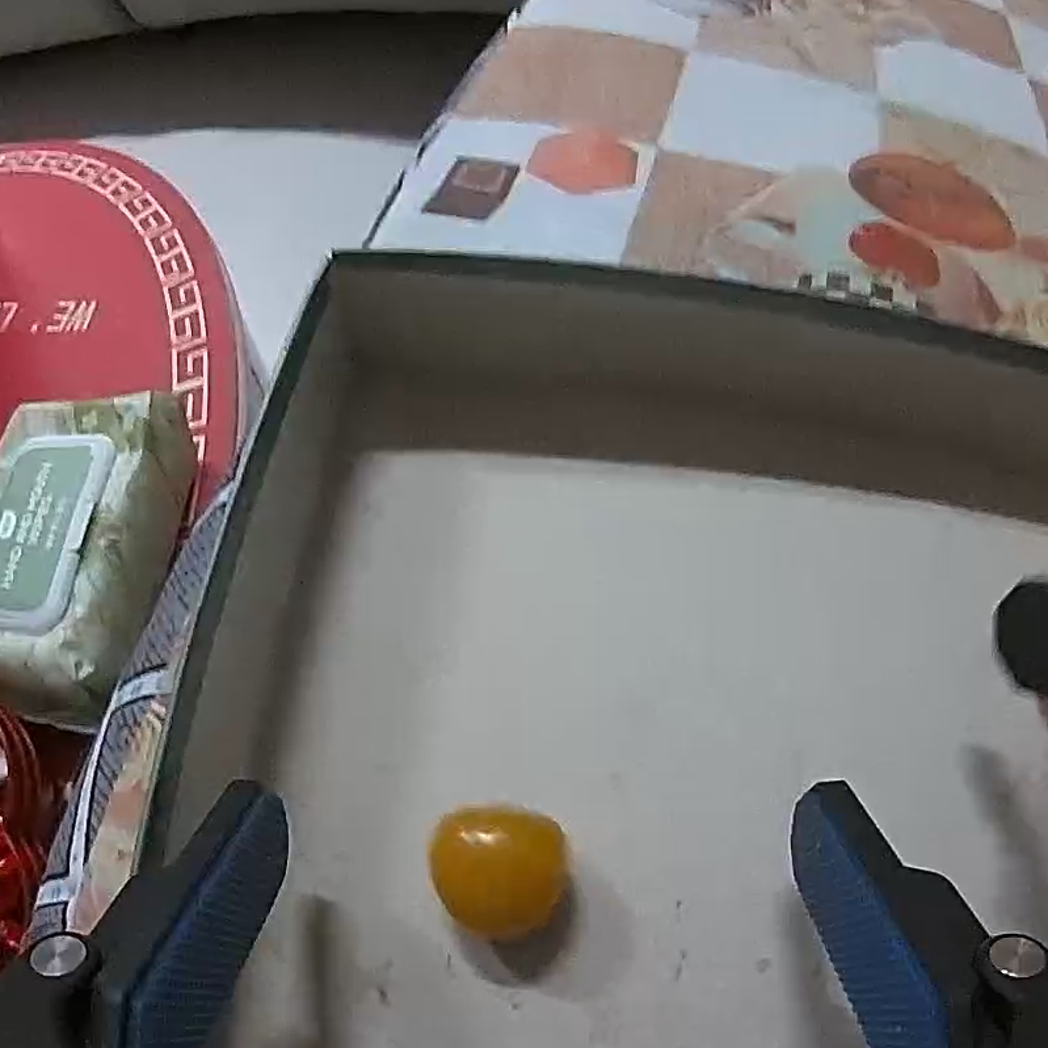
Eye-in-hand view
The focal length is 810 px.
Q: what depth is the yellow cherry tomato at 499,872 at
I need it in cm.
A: 11.7 cm or so.
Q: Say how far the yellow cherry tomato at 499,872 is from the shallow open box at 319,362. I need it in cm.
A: Estimated: 9.9 cm.
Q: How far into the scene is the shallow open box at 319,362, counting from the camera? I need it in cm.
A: Close to 14.9 cm.
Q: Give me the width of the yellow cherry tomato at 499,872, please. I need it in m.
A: Maybe 0.021 m.
